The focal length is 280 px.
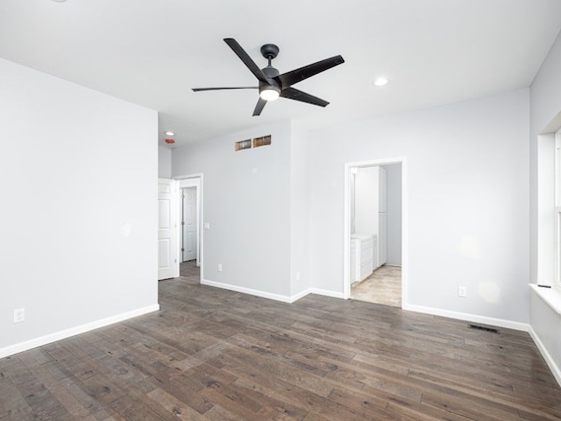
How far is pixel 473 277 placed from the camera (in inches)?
136

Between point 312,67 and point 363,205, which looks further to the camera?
point 363,205

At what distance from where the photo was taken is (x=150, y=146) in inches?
150

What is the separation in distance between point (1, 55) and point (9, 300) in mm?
2265

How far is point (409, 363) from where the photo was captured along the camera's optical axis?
8.26 ft

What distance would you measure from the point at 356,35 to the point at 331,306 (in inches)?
131

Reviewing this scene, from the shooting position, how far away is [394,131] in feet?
13.0

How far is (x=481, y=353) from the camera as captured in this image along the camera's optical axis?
8.82 ft

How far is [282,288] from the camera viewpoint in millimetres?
4281

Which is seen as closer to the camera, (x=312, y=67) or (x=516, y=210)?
(x=312, y=67)

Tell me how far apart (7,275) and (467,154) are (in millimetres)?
5166

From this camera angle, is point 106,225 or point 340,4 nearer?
point 340,4

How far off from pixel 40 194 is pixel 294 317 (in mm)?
3151

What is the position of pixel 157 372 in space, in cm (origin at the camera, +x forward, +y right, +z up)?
(237, -105, -138)

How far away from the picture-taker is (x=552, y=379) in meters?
2.27

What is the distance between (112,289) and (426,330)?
12.3ft

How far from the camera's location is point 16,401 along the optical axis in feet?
6.55

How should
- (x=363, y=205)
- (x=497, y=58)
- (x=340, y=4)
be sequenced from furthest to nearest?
(x=363, y=205) > (x=497, y=58) > (x=340, y=4)

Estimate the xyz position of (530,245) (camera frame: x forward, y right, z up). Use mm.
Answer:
(3108, 2768, -394)

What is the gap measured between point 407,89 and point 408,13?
52.0 inches

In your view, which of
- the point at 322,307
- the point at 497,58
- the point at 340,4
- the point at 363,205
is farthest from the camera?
the point at 363,205

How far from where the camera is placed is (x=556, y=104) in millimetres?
2311

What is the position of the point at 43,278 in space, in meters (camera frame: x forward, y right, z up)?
(2.84, -2.43, -0.70)
